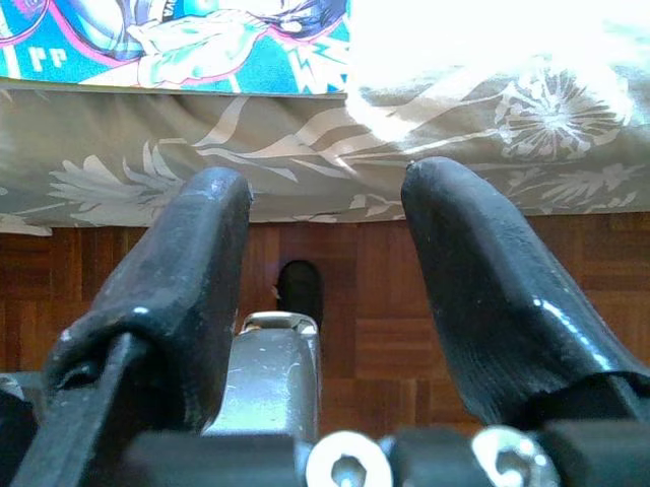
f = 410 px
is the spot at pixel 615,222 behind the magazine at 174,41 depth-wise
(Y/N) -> Y
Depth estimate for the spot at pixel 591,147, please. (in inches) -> around 10.7 in
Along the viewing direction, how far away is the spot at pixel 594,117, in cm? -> around 26.0 cm
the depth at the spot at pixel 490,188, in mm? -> around 76 mm
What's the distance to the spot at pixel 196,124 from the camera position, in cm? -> around 27.7 cm
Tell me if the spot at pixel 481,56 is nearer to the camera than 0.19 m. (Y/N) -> N
